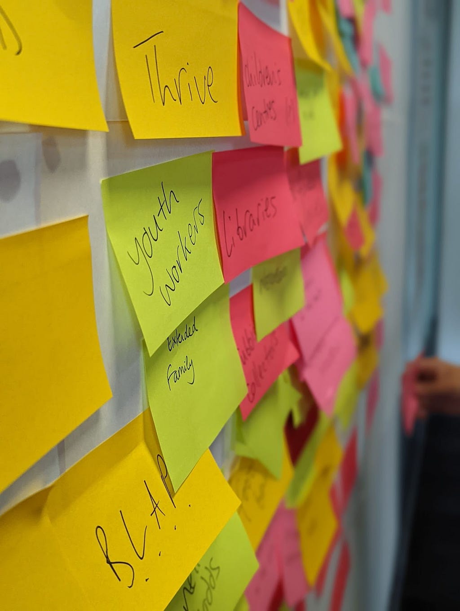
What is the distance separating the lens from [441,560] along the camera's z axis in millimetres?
1688

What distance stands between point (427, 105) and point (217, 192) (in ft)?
5.03

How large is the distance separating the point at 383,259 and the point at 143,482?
0.84 metres

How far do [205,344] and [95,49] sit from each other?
0.59 feet

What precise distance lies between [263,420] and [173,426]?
6.8 inches

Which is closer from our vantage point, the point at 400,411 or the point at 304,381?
the point at 304,381

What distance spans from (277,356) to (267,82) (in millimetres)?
221

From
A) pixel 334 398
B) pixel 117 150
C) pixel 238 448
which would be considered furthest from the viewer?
pixel 334 398

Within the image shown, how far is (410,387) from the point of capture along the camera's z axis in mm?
1362

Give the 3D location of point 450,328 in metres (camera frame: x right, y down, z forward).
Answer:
(0.90, 0.09, 2.26)

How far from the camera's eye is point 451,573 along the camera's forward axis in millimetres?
1643

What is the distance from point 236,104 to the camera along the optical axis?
1.14ft

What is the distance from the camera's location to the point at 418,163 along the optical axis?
149cm

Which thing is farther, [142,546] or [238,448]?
[238,448]

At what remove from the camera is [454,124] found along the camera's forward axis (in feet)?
6.48

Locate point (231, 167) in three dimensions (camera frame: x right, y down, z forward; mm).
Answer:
(1, -91, 362)

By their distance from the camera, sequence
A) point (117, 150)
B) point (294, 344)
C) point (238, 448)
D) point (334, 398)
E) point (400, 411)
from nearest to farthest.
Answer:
1. point (117, 150)
2. point (238, 448)
3. point (294, 344)
4. point (334, 398)
5. point (400, 411)

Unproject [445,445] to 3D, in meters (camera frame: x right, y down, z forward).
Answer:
(0.85, 0.55, 2.18)

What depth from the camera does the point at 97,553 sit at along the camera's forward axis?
251 millimetres

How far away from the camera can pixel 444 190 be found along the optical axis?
204cm

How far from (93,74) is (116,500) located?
193 mm

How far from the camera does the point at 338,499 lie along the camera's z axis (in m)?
0.79

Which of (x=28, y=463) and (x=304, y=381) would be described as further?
(x=304, y=381)
